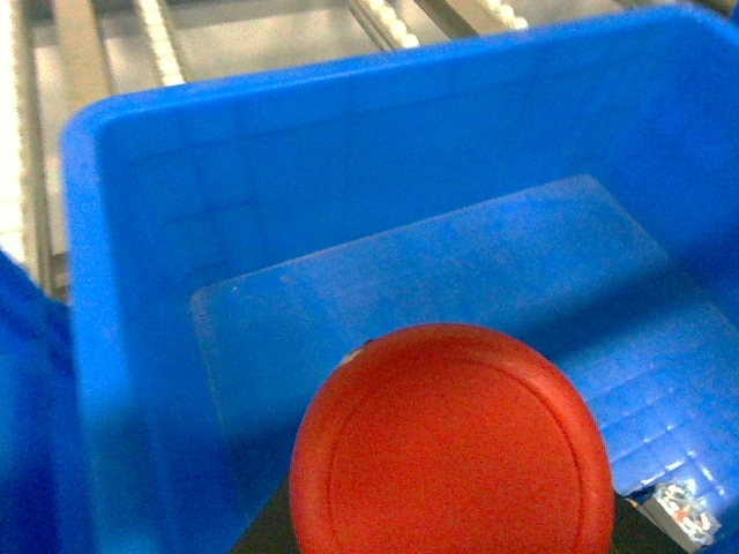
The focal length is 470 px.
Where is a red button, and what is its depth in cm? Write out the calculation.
Pixel: (450, 443)
Edges: (296, 438), (602, 438)
Size in pixels = 602 − 296 = 306 px
Actual size ≈ 4.3 cm
Distance = focal length × actual size / size in pixels = 470 × 4.3 / 306 = 6.6 cm
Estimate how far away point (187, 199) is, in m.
0.262
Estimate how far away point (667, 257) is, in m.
0.407
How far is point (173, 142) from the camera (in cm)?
23.1
